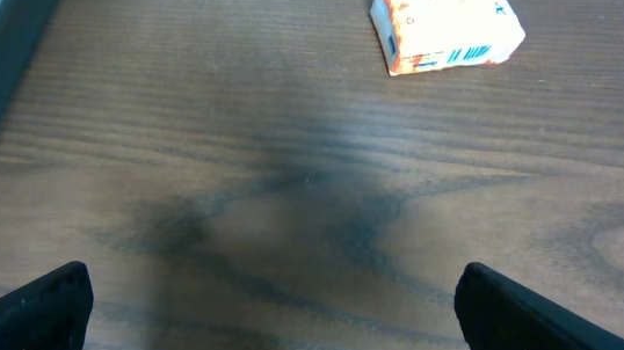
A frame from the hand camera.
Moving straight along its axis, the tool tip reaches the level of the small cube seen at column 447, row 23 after 14.7 centimetres.
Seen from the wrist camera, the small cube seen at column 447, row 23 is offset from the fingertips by 9.7 centimetres right.
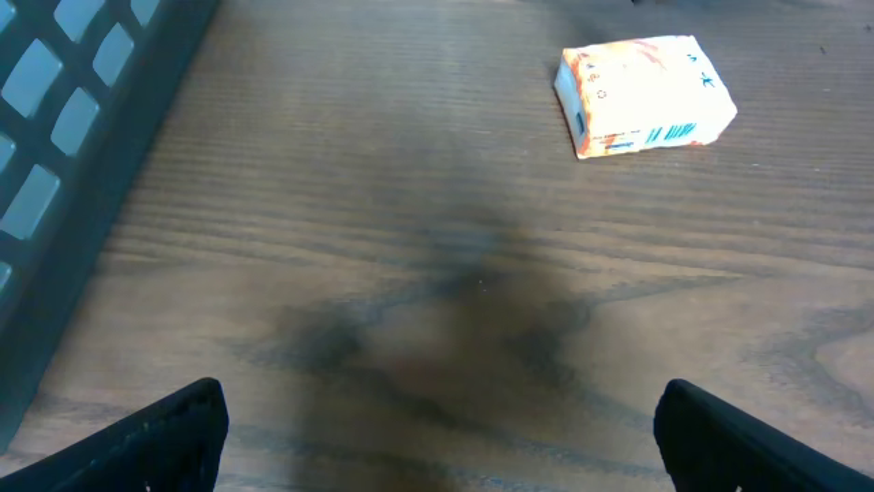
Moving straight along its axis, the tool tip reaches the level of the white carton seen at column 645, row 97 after 14.7 centimetres.
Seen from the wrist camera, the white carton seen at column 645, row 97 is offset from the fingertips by 9.7 centimetres right.
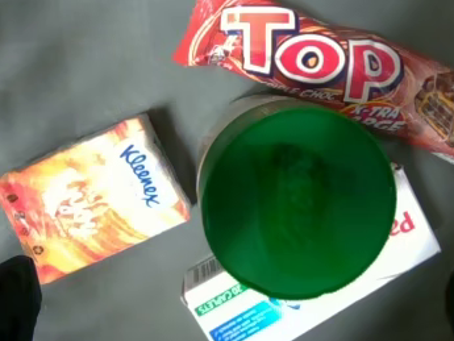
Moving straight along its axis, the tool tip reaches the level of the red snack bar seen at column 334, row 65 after 11.9 centimetres.
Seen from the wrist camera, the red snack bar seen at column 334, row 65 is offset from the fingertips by 4.3 centimetres right.
